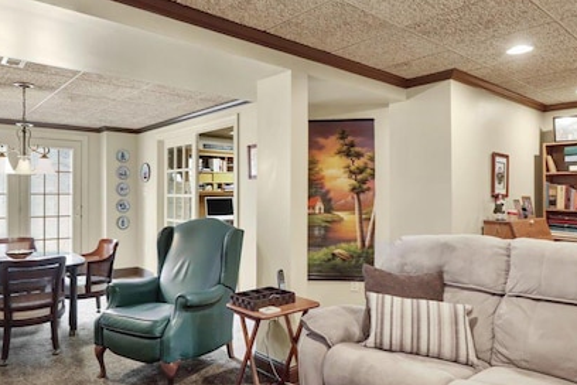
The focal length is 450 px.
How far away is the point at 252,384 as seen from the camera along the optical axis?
9.96ft

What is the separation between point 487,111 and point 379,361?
3050 mm

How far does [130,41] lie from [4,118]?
4.33 meters

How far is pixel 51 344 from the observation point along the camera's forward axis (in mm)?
3704

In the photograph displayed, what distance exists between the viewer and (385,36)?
3083mm

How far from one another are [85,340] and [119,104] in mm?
2630

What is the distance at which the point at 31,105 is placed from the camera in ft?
16.4

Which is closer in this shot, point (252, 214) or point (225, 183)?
point (252, 214)

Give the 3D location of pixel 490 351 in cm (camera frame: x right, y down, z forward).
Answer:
(103, 82, 238)

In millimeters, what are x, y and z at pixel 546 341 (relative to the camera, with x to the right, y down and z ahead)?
(1204, 702, 2183)

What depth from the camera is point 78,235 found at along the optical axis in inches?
263

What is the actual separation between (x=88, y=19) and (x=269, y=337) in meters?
2.40

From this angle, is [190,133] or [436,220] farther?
[190,133]

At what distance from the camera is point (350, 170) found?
15.1ft

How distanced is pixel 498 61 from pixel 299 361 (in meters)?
2.79

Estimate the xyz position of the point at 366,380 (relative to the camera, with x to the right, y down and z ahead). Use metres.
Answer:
(0.37, 0.91, 2.18)

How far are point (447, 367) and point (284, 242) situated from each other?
1407 mm

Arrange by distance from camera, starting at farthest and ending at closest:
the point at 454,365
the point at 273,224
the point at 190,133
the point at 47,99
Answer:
the point at 190,133 > the point at 47,99 > the point at 273,224 > the point at 454,365

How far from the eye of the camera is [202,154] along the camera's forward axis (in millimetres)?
5799

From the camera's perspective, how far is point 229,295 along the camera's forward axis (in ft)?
10.7

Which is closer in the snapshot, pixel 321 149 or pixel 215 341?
pixel 215 341

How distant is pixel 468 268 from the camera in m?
2.59

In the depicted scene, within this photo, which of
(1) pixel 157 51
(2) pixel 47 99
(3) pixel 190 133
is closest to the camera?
(1) pixel 157 51
